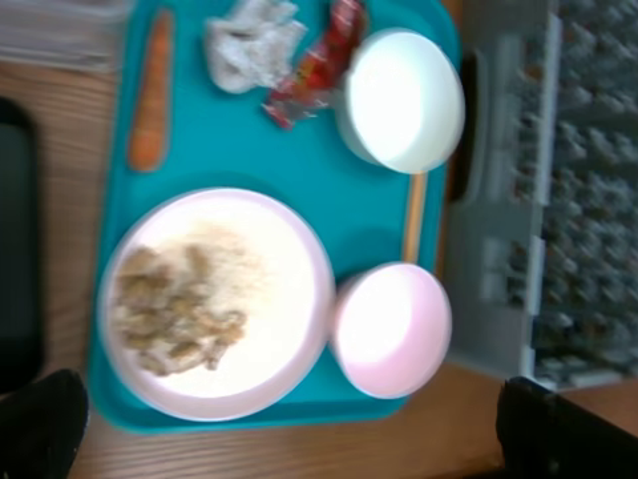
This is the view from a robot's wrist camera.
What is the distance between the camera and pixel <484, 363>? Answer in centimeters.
41.9 centimeters

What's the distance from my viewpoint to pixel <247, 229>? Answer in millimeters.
357 millimeters

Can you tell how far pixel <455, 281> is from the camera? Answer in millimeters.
454 millimeters

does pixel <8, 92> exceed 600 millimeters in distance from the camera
no

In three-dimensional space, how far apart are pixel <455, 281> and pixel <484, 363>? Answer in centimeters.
8.5 centimeters

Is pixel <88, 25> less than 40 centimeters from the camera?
yes

